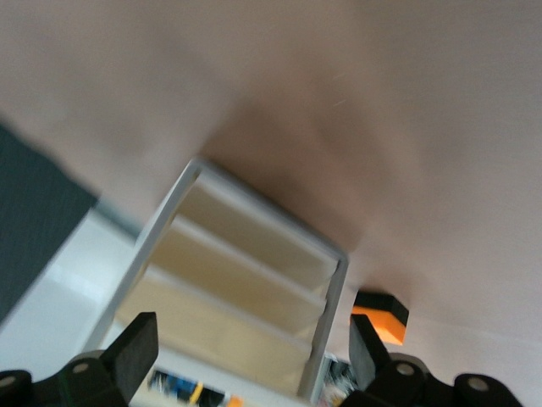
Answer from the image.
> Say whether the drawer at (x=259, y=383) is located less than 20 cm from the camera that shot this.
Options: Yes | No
No
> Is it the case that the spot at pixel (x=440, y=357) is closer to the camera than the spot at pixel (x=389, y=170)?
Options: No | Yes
No
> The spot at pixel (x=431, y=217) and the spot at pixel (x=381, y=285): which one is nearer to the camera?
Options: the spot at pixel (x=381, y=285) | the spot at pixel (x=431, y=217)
the spot at pixel (x=431, y=217)
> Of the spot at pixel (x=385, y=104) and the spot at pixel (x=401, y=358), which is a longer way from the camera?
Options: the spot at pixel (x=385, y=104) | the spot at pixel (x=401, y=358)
the spot at pixel (x=385, y=104)
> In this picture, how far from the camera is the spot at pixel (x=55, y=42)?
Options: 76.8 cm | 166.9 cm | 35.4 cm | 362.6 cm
35.4 cm
